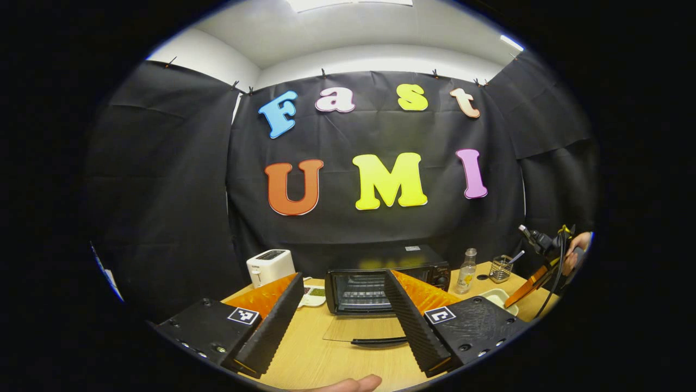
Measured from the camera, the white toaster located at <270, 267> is 19.9 in away.
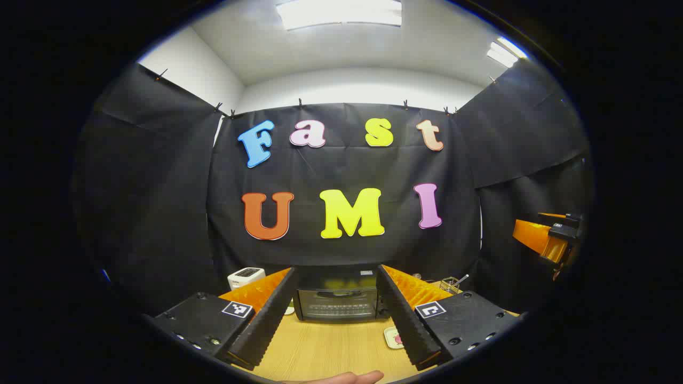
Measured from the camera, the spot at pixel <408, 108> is 40.8 in away.
